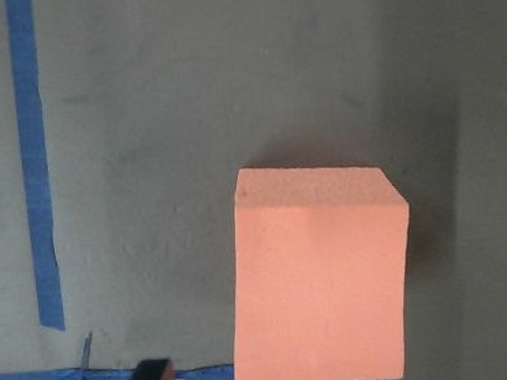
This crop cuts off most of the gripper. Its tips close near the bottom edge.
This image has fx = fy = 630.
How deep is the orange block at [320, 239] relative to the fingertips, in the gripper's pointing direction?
about 2.0 in
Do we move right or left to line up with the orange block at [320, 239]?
left
